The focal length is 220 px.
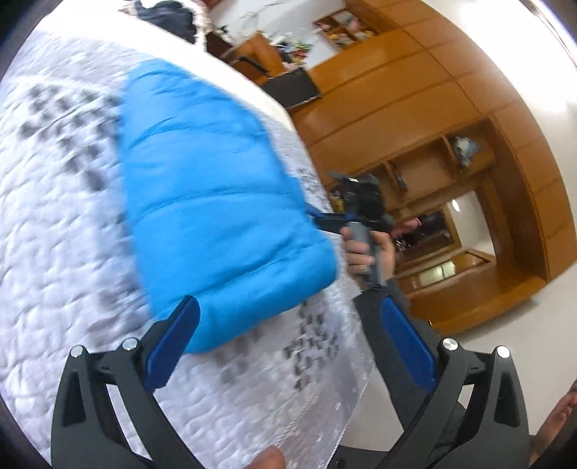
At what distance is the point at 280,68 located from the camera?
69.07 inches

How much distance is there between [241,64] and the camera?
1548mm

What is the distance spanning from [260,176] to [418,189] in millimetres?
1709

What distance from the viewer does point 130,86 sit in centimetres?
15.8

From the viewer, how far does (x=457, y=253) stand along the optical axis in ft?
9.021

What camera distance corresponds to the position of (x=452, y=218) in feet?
9.140

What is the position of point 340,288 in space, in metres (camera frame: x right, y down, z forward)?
(0.121, 0.123, 0.517)

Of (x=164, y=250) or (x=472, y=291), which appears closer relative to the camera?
(x=164, y=250)

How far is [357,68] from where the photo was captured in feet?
4.614

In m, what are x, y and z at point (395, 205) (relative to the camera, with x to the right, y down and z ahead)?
(0.852, -0.260, 1.641)

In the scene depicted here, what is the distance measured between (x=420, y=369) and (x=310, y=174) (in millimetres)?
611

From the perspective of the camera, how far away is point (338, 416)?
0.307m

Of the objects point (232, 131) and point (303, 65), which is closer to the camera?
point (232, 131)

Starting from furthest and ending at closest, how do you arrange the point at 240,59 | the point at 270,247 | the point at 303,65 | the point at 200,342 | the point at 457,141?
1. the point at 303,65
2. the point at 240,59
3. the point at 457,141
4. the point at 270,247
5. the point at 200,342

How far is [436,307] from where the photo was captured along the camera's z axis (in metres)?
1.480

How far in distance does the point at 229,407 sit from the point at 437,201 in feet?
6.809

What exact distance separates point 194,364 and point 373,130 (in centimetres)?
170.3
